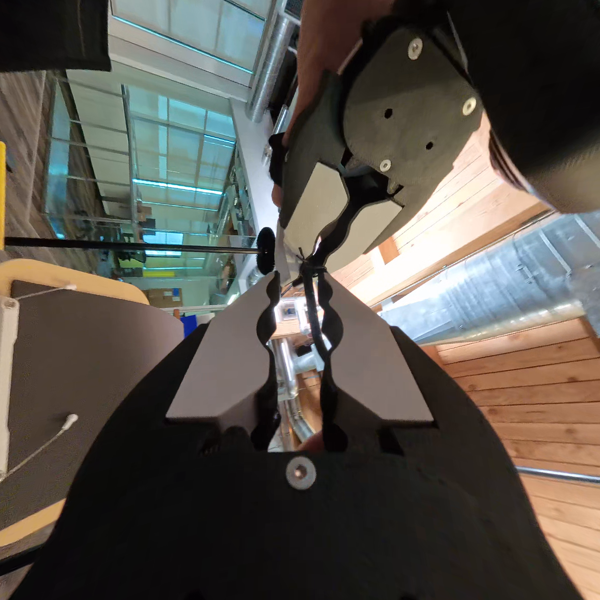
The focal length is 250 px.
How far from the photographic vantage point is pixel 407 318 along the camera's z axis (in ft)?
5.851

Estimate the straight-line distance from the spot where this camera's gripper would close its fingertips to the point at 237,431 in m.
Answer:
0.105

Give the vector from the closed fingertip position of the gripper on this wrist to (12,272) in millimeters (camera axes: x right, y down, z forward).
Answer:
(-382, -22, 182)

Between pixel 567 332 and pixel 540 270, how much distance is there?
0.977m

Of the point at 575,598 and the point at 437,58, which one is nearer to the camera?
the point at 575,598

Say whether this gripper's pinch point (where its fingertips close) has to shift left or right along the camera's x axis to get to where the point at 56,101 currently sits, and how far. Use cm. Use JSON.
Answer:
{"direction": "left", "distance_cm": 330.5}

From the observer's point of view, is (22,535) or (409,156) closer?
(409,156)

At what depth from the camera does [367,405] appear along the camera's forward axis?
67mm

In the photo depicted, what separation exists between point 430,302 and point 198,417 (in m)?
1.785

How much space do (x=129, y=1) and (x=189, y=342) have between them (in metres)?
5.773

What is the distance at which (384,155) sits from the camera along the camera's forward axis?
0.125 metres

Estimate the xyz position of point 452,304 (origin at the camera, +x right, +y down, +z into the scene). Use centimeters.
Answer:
(90.6, 2.9, 149.2)

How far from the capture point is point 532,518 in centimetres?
4.8

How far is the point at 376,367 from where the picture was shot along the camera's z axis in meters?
0.077

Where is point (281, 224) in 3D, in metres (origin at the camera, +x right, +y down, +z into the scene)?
(-0.011, -0.045, 0.149)

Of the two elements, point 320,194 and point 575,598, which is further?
point 320,194

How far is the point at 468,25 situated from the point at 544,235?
4.982ft

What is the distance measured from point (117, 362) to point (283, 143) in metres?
0.468

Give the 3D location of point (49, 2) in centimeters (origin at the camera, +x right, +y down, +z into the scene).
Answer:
(-83.6, -99.2, 83.9)

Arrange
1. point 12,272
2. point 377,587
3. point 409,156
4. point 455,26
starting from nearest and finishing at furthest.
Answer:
point 377,587, point 455,26, point 409,156, point 12,272

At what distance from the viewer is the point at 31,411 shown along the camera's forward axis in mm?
314

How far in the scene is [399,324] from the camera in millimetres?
1853

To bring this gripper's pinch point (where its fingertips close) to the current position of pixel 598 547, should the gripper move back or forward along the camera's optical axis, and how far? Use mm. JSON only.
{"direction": "forward", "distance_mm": 1472}

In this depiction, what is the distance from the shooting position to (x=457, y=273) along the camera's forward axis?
1.486 metres

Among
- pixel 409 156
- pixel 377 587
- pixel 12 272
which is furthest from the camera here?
pixel 12 272

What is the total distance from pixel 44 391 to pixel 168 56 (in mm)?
5721

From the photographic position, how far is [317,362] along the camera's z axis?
2.811 metres
